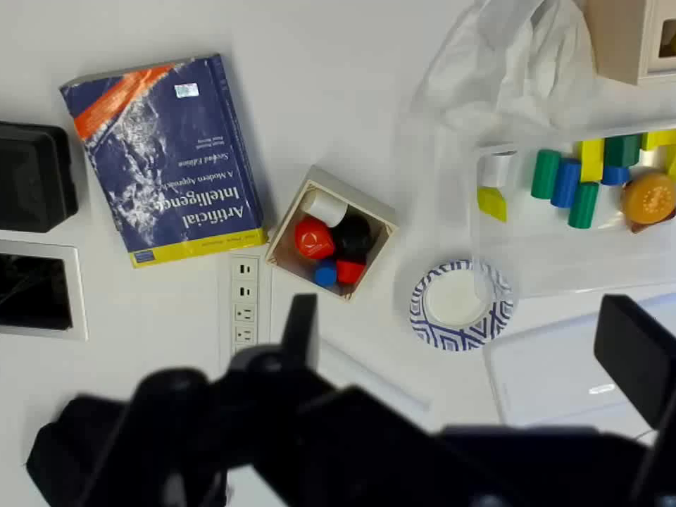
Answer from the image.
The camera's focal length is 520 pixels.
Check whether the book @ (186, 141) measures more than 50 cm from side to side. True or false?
False
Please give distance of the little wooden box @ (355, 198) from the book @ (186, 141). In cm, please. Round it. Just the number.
22
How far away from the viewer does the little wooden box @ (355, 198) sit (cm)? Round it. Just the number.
69
